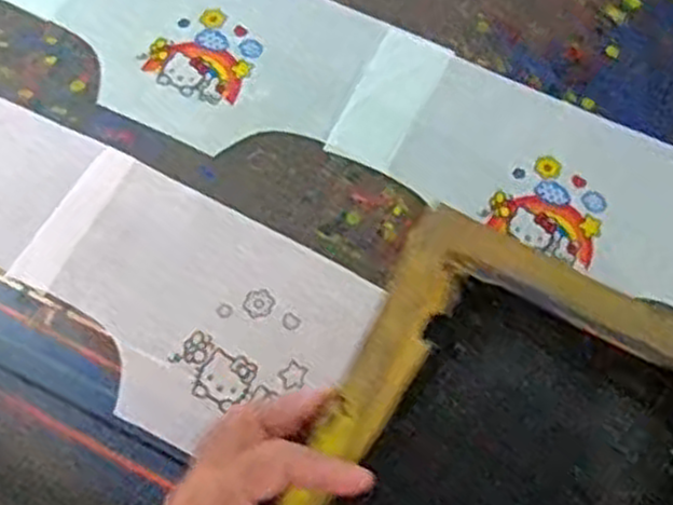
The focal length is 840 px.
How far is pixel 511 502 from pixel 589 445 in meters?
0.056

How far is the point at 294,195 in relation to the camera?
1.883 ft

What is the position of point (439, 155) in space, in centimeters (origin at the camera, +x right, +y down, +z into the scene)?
(7.5, -7.0, 60.0)

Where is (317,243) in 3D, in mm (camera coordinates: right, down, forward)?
(-12, -6, 563)

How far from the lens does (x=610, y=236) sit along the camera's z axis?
1.894ft

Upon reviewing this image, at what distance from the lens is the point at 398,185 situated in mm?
594

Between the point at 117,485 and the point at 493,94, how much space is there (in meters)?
0.374

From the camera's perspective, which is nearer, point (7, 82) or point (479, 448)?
point (479, 448)

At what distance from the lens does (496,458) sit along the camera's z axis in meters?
0.492

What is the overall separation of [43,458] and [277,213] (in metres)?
0.213

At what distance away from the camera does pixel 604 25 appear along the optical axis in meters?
0.655

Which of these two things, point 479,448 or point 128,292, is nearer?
point 479,448

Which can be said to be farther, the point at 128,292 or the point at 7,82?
the point at 7,82

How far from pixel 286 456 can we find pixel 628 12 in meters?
0.462

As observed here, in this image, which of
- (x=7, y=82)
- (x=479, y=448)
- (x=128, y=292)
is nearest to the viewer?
(x=479, y=448)

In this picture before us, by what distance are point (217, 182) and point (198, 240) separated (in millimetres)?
45

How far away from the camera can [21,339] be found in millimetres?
544

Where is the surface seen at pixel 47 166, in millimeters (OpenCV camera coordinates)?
(-197, -59, 580)

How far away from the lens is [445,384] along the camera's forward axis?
1.633 ft

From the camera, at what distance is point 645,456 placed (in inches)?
18.78

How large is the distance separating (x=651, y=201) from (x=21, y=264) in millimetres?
435

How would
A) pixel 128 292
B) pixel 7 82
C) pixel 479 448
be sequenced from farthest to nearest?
pixel 7 82, pixel 128 292, pixel 479 448

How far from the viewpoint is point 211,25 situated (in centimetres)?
64.3
